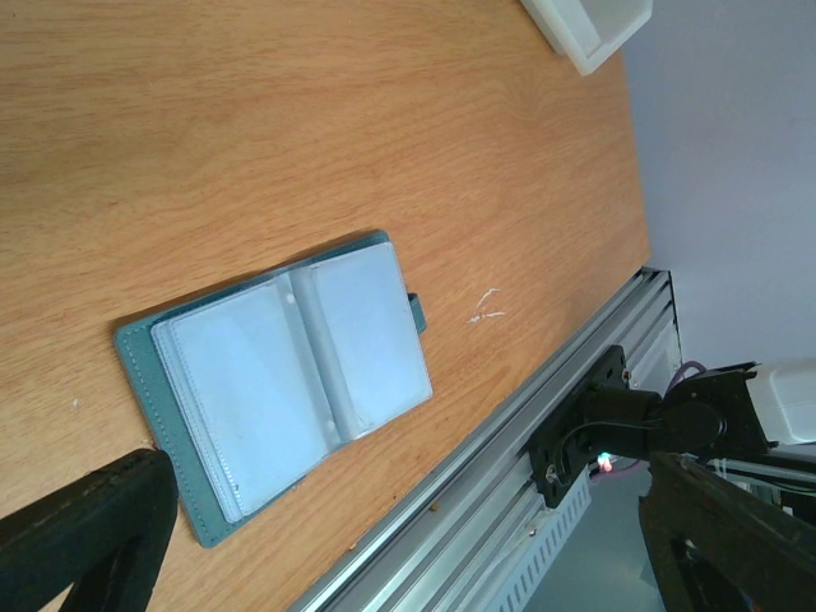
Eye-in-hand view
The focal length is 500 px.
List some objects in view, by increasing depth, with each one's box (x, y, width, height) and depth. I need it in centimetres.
1. teal notebook cover: [115, 232, 311, 315], 19.6 cm
2. white plastic tray: [521, 0, 132, 75], 41.2 cm

